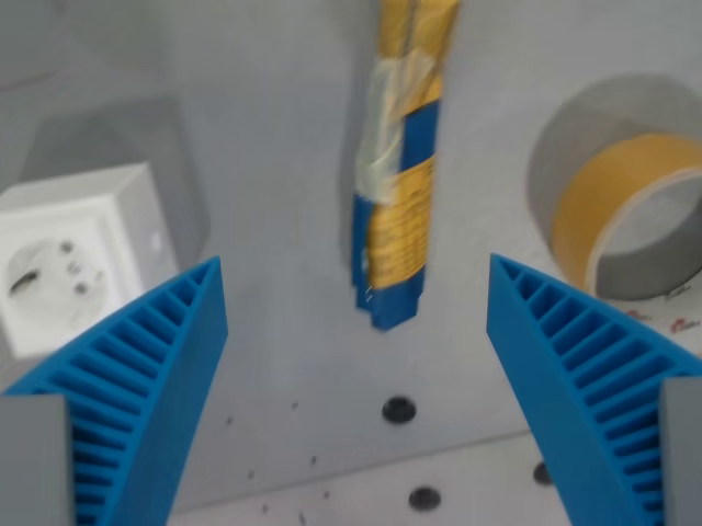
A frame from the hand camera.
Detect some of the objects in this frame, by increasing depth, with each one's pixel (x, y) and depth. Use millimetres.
- yellow tape roll: [622, 176], 270 mm
- white power socket: [75, 250], 281 mm

